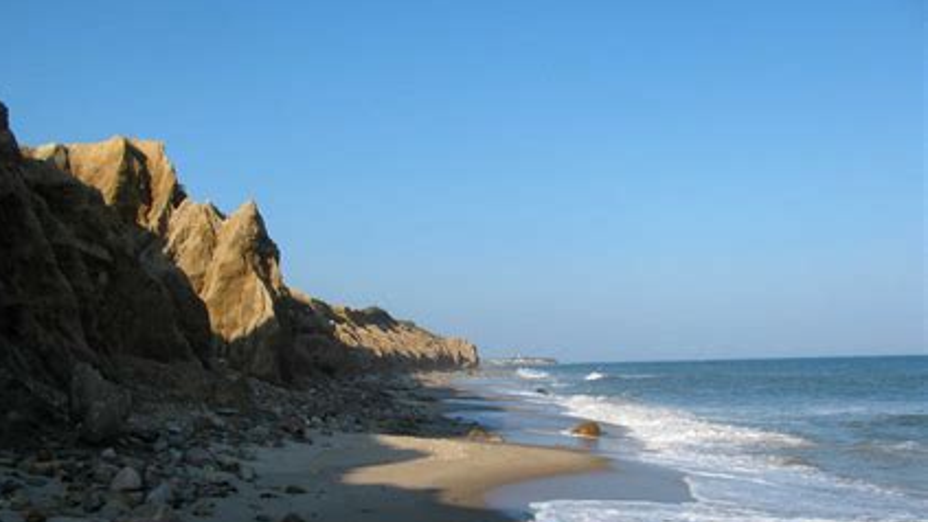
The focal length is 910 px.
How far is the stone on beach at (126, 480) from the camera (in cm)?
1004.7
